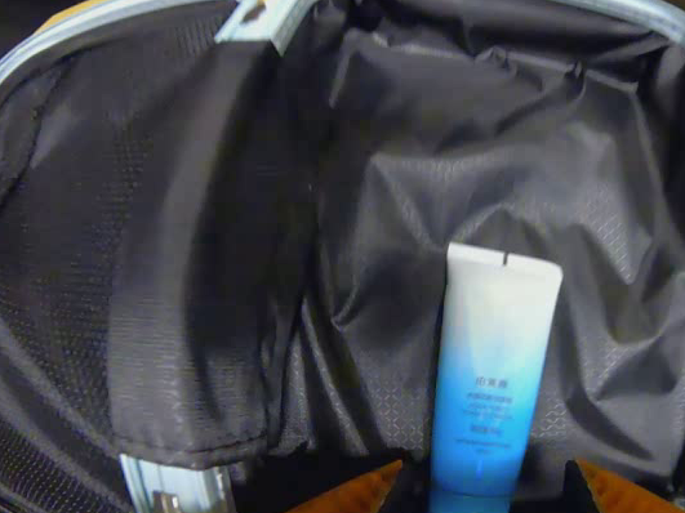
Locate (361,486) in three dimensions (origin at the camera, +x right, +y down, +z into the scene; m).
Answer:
(0.000, 0.081, 0.113)

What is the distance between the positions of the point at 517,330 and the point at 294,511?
0.341 feet

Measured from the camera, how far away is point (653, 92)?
6.83 inches

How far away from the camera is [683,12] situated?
0.445 ft

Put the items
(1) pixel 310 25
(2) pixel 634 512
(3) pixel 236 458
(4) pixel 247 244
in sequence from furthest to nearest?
1. (1) pixel 310 25
2. (4) pixel 247 244
3. (3) pixel 236 458
4. (2) pixel 634 512

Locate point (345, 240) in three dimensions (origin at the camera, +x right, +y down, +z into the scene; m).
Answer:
(0.001, -0.007, 0.169)

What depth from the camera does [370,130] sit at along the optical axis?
0.183 m

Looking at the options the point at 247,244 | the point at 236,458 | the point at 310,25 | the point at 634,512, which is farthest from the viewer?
the point at 310,25

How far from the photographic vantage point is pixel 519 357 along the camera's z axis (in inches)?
5.23

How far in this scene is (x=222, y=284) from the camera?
0.120 meters

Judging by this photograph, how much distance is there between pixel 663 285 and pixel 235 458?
0.645 feet

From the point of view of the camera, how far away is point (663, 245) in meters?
0.158

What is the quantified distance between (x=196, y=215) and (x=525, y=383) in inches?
4.93

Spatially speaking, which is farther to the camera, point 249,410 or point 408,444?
point 408,444

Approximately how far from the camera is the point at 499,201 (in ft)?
0.558

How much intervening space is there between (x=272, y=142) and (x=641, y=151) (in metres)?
0.187

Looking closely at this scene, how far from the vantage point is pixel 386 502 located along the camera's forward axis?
103mm

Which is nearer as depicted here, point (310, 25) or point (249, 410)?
point (249, 410)

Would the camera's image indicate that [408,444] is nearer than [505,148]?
Yes

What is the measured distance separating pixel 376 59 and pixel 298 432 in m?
0.197

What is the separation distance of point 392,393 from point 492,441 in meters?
0.044

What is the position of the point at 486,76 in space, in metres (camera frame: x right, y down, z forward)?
(0.066, -0.109, 0.190)

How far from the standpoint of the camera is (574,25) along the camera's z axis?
16.5 centimetres
